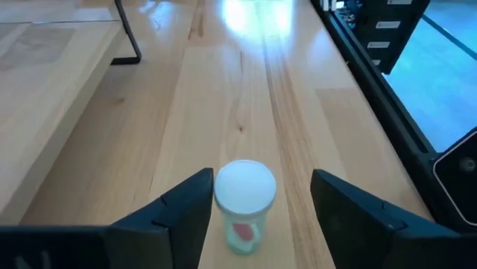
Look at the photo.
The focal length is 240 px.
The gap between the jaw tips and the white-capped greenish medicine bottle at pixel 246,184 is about 10 millimetres.
